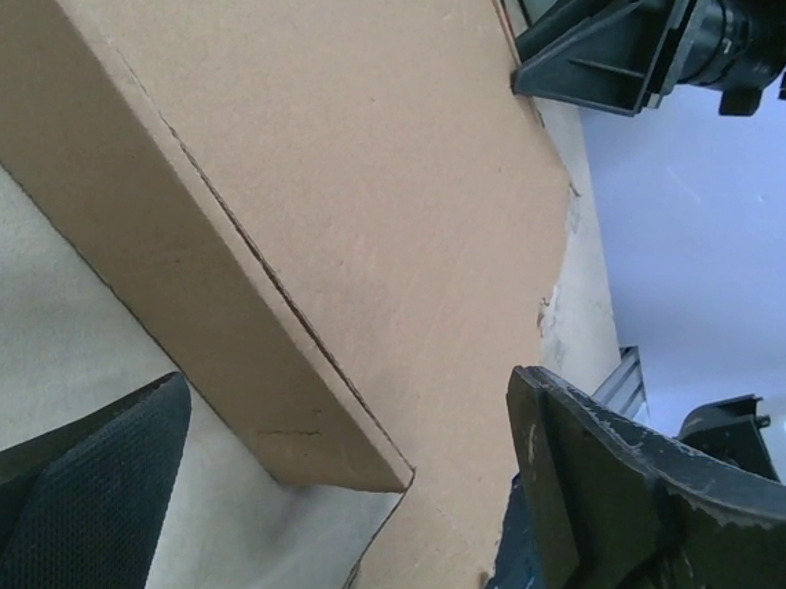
> The box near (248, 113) right of the gripper? Reply YES or NO.
NO.
> remaining fingertip advance to the box (m)?
0.057
